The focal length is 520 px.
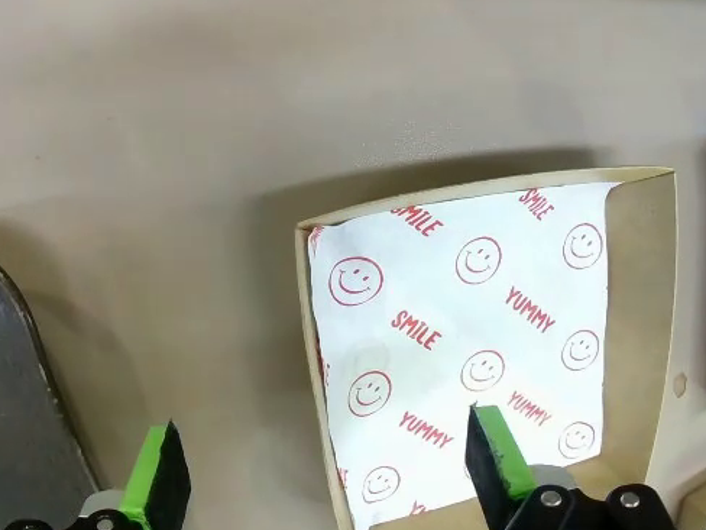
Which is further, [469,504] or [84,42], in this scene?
[469,504]

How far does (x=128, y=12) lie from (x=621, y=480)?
27.3 cm

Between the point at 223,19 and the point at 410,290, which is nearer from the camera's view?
the point at 223,19

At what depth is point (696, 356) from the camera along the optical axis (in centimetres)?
22.5

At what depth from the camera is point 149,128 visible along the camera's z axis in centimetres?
15.5

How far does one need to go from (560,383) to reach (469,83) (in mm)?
128

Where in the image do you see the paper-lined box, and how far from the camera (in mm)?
(492, 336), 195 mm

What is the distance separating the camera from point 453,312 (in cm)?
18.8

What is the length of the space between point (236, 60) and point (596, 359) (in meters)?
0.186

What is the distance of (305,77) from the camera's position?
0.161 metres

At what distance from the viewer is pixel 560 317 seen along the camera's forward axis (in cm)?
19.9

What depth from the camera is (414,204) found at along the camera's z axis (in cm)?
16.2

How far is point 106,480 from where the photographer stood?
18.0 centimetres

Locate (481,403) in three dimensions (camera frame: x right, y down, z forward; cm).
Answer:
(5.1, 5.5, 20.1)

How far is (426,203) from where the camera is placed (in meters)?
0.161

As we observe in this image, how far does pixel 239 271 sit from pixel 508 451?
102mm

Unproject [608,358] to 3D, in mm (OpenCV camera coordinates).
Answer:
(111, 41, 208)

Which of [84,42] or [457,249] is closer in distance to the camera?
[84,42]
